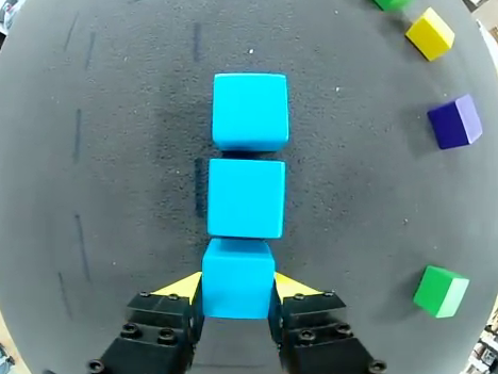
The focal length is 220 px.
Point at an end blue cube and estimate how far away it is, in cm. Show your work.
Location: (237, 277)
Edge pixels: (202, 278), (274, 278)
Apparent size = 274 − 202 = 72 px
Physical size ≈ 2.9 cm
Distance from the camera = focal length × physical size ÷ apparent size = 220 × 2.9 ÷ 72 = 8.9 cm
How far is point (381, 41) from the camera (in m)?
0.108
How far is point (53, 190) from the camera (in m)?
0.121
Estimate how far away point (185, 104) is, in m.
0.116
